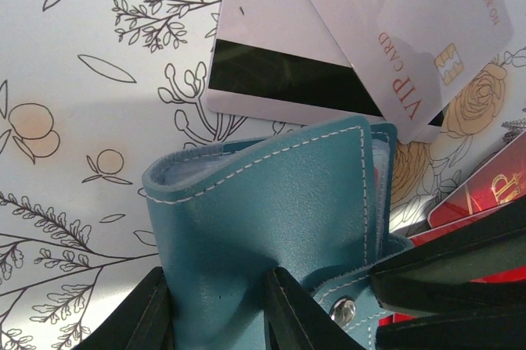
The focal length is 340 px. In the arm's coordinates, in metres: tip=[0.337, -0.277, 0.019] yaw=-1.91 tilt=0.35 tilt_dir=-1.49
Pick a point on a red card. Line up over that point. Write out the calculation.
Red card: at (509, 176)
Spot straight below the gripper: (220, 285)
Offset right in the image ≈ 0.122 m
Offset up in the image ≈ 0.015 m
Image right, in the arm's axes = (cos(yaw), sin(yaw)) = (cos(-1.91), sin(-1.91)) = (-0.333, -0.943)
Image up, in the arm's axes = (-sin(yaw), cos(yaw)) = (0.943, -0.333)
Move = offset right × image right + offset up × image up = 0.122 × (-0.333, -0.943) + 0.015 × (0.943, -0.333) = (-0.026, -0.120) m
New position = tip + move = (0.337, -0.277) + (-0.026, -0.120) = (0.311, -0.397) m
Length of the move = √((-0.026)² + (-0.120)²) = 0.123 m
Lined up before the move (within 0.02 m)? 0.123 ≥ 0.02, so no
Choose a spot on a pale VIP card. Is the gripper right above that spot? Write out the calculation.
Pale VIP card: at (421, 29)
Spot straight below the gripper: (220, 285)
Offset right in the image ≈ 0.068 m
Offset up in the image ≈ 0.069 m
Image right, in the arm's axes = (cos(yaw), sin(yaw)) = (cos(-1.91), sin(-1.91)) = (-0.333, -0.943)
Image up, in the arm's axes = (-sin(yaw), cos(yaw)) = (0.943, -0.333)
Move = offset right × image right + offset up × image up = 0.068 × (-0.333, -0.943) + 0.069 × (0.943, -0.333) = (0.042, -0.087) m
New position = tip + move = (0.337, -0.277) + (0.042, -0.087) = (0.379, -0.364) m
Length of the move = √(0.042² + (-0.087)²) = 0.097 m
Lined up (within 0.02 m)? 0.097 ≥ 0.02, so no
